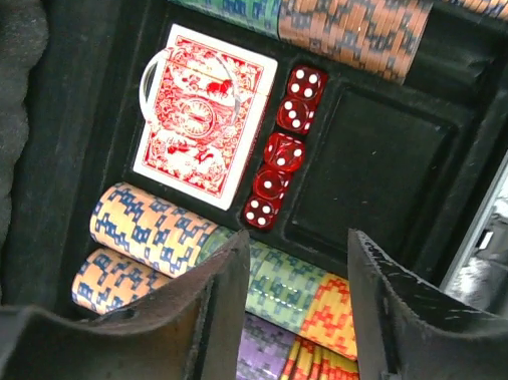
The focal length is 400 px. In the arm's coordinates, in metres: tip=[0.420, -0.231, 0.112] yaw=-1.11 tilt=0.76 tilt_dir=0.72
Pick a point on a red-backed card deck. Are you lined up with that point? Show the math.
Red-backed card deck: at (205, 114)
Going straight down, the gripper lands at: (334, 203)
Gap right in the image ~ -0.070 m
Gap up in the image ~ 0.052 m
Image right, in the arm's axes = (cos(yaw), sin(yaw)) = (cos(-1.11), sin(-1.11)) = (0.445, -0.896)
Image up, in the arm's axes = (-sin(yaw), cos(yaw)) = (0.896, 0.445)
Move = gap right * image right + gap up * image up = -0.070 * (0.445, -0.896) + 0.052 * (0.896, 0.445) = (0.015, 0.086) m
Target = tip + move = (0.420, -0.231) + (0.015, 0.086) = (0.435, -0.145) m
Distance to move = sqrt(0.015**2 + 0.086**2) = 0.087 m
Lined up (within 0.02 m)? 0.087 >= 0.02, so no
